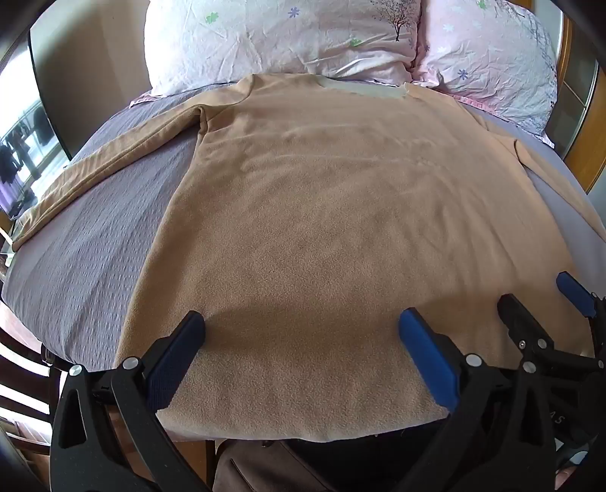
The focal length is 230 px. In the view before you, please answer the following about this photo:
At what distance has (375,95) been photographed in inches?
11.93

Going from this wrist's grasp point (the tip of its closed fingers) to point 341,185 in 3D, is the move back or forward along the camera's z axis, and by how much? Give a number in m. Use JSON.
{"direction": "forward", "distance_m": 0.043}

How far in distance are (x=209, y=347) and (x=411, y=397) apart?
0.357ft

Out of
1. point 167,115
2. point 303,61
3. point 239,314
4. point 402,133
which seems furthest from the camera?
point 303,61

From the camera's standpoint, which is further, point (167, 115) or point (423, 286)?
point (167, 115)

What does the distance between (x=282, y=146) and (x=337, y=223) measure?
10.1cm

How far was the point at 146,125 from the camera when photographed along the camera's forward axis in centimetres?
26.4

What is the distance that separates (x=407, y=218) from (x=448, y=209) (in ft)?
0.147

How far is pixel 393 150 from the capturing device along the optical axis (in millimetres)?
205

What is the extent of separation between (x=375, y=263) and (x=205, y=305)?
0.102 meters

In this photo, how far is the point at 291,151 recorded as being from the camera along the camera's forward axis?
7.82 inches

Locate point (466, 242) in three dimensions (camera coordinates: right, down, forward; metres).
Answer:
(0.124, -0.004, 0.145)

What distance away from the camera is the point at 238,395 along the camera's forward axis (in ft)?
0.314

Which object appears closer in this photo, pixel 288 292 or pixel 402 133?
pixel 288 292

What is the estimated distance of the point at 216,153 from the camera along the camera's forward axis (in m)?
0.195

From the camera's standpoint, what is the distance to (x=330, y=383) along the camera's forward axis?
0.100 metres

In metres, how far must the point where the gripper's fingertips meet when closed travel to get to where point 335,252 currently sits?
0.039

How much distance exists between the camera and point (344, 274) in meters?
0.132

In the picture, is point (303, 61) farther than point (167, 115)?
Yes

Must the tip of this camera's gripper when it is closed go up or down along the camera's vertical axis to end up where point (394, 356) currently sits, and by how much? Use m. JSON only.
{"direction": "down", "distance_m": 0.022}

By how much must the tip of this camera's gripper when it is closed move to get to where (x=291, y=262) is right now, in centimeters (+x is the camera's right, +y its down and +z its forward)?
(-0.6, -2.6, 0.6)

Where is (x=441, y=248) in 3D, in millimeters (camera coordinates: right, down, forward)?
(96, 1, 142)

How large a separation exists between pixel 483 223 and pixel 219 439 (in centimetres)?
24.5

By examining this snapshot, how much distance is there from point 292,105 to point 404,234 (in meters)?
0.220

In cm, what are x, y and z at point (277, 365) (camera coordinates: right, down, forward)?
(-1.2, 5.9, 10.5)

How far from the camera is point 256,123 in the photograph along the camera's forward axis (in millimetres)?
226

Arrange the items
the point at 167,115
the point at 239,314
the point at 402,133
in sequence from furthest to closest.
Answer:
1. the point at 167,115
2. the point at 402,133
3. the point at 239,314
